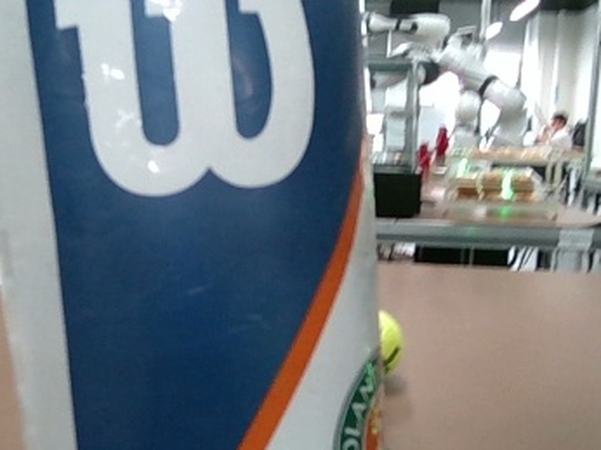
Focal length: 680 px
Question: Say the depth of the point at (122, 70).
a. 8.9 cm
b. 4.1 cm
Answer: a. 8.9 cm

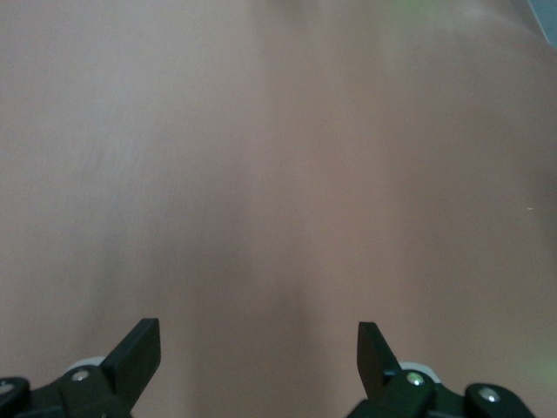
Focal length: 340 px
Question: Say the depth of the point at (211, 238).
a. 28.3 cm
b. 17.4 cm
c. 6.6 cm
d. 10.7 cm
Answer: a. 28.3 cm

